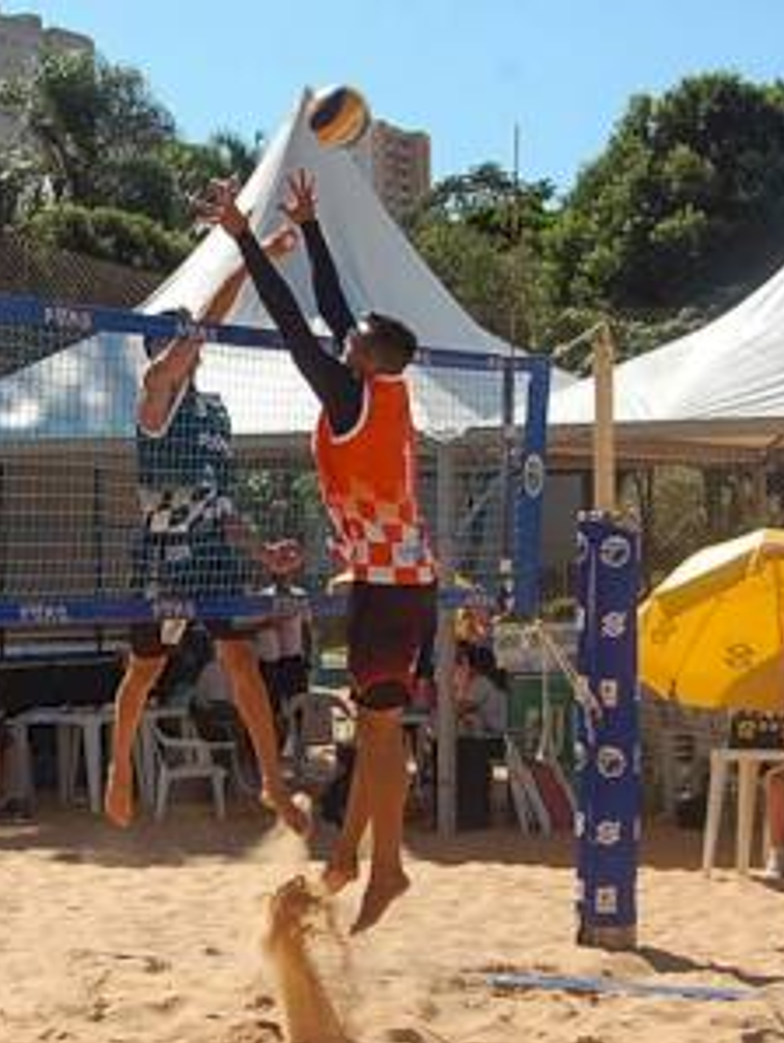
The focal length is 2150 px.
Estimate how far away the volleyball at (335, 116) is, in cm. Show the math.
Edges: (307, 116), (370, 116)
Actual size ≈ 21.4 cm
Size in pixels = 370 - 307 = 63 px
Distance from the camera = focal length × actual size / size in pixels = 2150 × 21.4 / 63 = 730.3 cm
